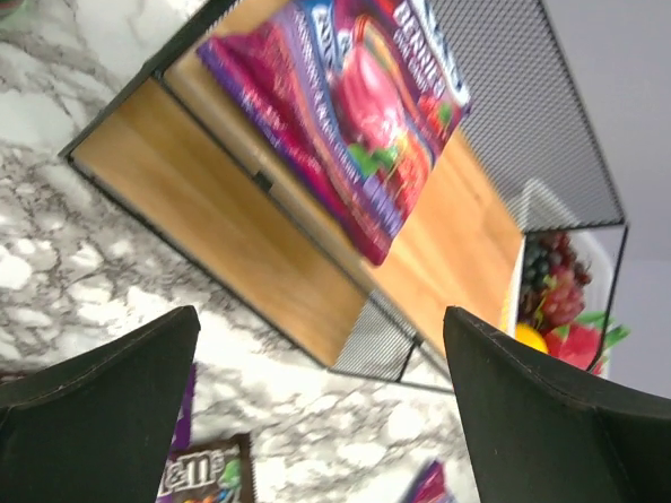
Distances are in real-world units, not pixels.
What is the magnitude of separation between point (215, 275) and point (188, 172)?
84 mm

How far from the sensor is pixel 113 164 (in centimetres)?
30.9

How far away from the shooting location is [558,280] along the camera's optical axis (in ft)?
1.938

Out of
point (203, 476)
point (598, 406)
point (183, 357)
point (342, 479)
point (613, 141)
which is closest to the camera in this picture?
point (598, 406)

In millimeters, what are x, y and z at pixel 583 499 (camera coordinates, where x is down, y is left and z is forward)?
(38, -38, 66)

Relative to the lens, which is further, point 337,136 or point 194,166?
point 194,166

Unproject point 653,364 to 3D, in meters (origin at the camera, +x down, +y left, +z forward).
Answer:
(0.190, -0.537, 0.732)

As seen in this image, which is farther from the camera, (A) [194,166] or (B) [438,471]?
(B) [438,471]

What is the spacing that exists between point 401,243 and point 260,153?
0.109m

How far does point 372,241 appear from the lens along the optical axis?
0.234 metres

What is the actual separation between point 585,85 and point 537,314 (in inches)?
11.79

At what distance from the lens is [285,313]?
39.8 cm

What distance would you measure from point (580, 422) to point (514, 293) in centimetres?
47.4

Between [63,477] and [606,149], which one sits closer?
[63,477]

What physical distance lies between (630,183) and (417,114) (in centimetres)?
50.9

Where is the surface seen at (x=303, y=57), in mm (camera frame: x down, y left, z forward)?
(-86, 14, 197)

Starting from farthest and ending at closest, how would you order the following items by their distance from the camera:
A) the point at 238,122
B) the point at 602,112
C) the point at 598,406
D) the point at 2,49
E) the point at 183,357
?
1. the point at 602,112
2. the point at 2,49
3. the point at 238,122
4. the point at 183,357
5. the point at 598,406

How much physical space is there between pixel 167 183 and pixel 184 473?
0.705ft

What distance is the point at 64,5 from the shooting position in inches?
12.14

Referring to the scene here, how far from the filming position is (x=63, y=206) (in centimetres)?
29.9

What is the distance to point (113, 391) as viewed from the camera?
0.312 ft

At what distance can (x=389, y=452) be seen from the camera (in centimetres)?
50.1

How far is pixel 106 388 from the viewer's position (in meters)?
0.093
